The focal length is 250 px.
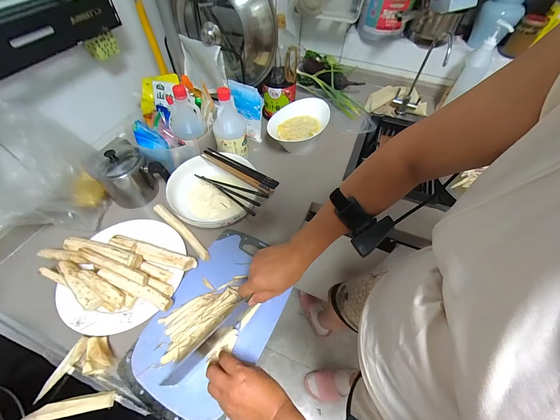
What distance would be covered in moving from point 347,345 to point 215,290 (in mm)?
922

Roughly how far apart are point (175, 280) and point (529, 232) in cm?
53.0

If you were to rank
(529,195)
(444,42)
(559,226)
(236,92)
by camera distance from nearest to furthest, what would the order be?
(559,226) → (529,195) → (236,92) → (444,42)

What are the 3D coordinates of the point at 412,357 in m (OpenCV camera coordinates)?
(0.151, 0.168, 0.280)

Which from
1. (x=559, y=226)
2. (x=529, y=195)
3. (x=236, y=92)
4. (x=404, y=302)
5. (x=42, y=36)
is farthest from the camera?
(x=236, y=92)

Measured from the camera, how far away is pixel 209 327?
45.3cm

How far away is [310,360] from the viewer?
3.715 feet

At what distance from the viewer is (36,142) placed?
491mm

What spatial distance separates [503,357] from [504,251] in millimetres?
81

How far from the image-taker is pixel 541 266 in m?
0.177

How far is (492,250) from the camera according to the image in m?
0.215

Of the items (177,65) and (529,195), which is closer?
(529,195)

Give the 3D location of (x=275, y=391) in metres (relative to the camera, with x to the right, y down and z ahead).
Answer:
(-0.006, 0.268, 0.362)

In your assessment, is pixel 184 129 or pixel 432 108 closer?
pixel 184 129

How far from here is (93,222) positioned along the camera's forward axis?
22.55 inches

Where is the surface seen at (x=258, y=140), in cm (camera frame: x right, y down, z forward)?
(-6.9, -22.5, 79.2)

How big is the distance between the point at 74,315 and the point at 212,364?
29.4 cm

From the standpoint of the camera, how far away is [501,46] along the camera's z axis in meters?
0.827

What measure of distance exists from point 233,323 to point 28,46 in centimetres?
62.8

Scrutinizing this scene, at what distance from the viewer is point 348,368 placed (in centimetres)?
111.4

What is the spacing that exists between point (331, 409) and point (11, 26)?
1.449m

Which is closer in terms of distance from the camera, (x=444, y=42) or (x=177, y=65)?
(x=177, y=65)

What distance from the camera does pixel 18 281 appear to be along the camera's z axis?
0.516 metres
